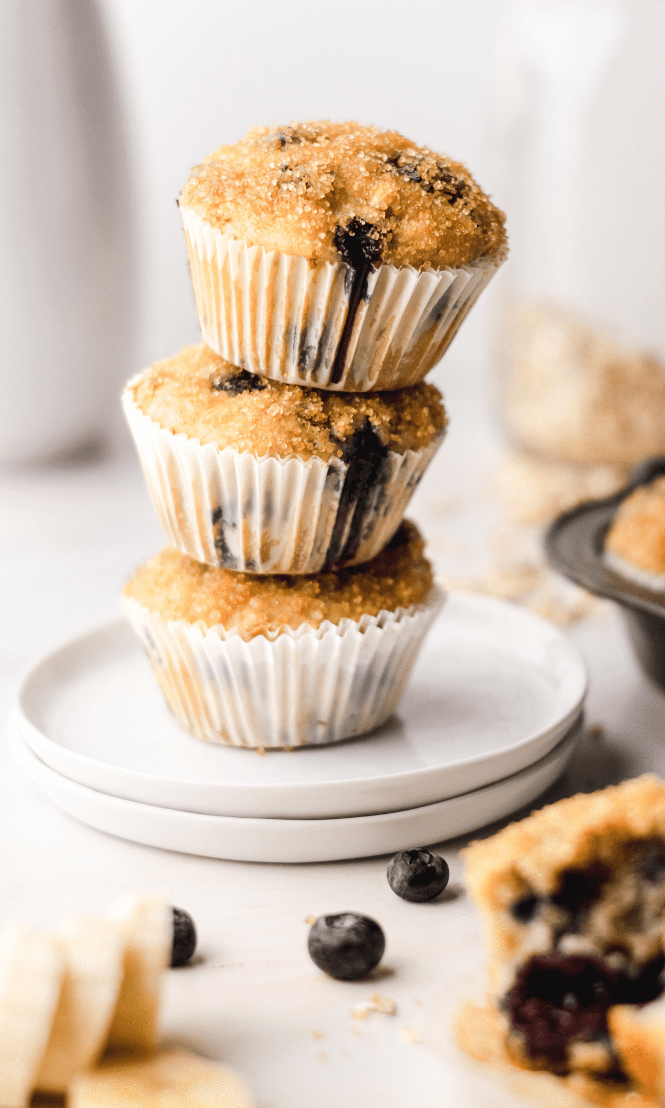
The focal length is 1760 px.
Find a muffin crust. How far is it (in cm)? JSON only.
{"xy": [344, 197], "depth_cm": 38.2}
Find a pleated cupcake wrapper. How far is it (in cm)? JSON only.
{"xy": [316, 306], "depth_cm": 38.3}
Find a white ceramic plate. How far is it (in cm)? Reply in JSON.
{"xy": [395, 765], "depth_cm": 41.6}
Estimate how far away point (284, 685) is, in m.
0.413
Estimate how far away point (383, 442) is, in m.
0.399
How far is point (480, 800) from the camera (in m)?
0.393
